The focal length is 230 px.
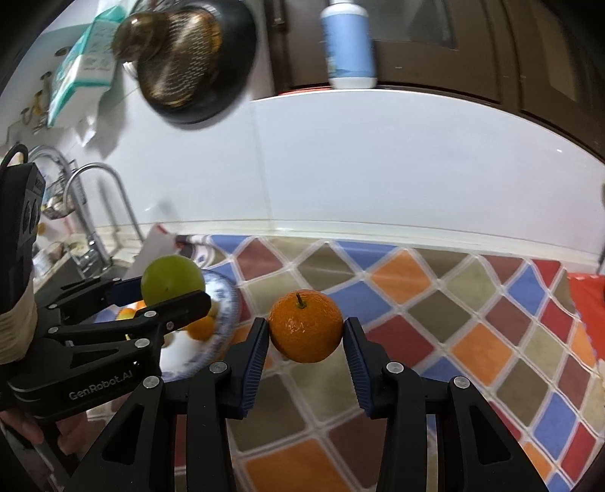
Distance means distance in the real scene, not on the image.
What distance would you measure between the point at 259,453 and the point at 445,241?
0.339 m

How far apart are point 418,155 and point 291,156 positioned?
0.167 metres

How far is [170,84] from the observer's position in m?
0.215

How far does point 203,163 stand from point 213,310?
234 mm

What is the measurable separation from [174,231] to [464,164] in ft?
1.696

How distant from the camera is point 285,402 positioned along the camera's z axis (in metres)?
0.185

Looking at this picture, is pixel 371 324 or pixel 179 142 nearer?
pixel 371 324

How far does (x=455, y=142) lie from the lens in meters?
0.222

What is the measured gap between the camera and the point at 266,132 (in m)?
0.282

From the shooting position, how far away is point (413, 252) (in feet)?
0.954

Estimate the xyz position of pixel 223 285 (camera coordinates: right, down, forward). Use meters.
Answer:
(-0.117, 0.037, 0.316)

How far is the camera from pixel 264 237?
0.354m

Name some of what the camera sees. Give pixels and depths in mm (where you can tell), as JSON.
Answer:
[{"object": "plate", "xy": [227, 303], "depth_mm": 286}, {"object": "sink tap", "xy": [95, 166]}, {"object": "apple", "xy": [172, 279], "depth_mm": 141}, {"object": "orange", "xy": [305, 326], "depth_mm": 110}, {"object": "checkered mat", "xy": [435, 303], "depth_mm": 261}]

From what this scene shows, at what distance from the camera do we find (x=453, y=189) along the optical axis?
0.848ft

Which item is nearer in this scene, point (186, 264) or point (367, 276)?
point (186, 264)

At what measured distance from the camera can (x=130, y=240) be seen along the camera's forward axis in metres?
0.487

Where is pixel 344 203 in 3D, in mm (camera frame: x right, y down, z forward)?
(54, -78, 318)

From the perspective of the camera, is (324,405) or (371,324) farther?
(371,324)
